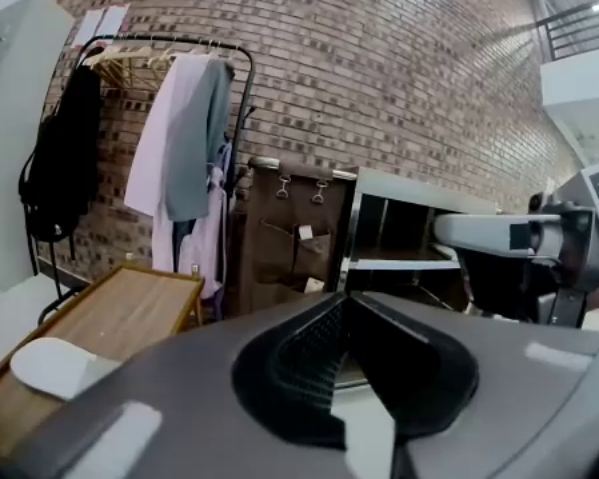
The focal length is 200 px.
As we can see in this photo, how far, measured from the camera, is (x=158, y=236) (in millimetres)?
723

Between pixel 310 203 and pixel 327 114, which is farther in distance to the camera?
pixel 327 114

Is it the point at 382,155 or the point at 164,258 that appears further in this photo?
the point at 382,155

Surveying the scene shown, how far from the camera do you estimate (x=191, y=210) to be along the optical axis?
0.584m

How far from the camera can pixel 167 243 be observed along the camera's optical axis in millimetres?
749

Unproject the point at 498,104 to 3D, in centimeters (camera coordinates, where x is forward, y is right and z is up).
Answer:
(94.2, 167.7, 110.2)

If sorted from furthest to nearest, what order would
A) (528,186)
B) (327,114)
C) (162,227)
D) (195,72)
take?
(528,186) → (327,114) → (162,227) → (195,72)

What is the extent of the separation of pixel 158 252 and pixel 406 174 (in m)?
1.335

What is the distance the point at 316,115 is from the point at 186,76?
0.672 m

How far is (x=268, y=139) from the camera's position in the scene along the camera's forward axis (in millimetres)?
964

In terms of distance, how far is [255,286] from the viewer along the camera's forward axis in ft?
2.148

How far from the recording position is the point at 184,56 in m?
0.467

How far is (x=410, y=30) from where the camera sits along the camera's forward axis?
0.751m

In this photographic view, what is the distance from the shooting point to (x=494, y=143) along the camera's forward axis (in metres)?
1.056

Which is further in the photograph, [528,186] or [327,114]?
[528,186]

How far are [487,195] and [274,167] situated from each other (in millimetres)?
1756

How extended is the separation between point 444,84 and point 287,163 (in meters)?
1.375

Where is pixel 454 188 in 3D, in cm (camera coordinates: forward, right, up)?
(114.7, 110.7, 33.2)

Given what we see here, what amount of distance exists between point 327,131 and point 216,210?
69.6cm

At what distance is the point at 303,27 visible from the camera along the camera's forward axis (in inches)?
29.68

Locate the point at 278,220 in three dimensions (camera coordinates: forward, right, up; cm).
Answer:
(60.1, -6.4, 5.4)

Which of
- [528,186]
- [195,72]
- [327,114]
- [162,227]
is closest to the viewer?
[195,72]

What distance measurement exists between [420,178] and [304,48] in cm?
106.9
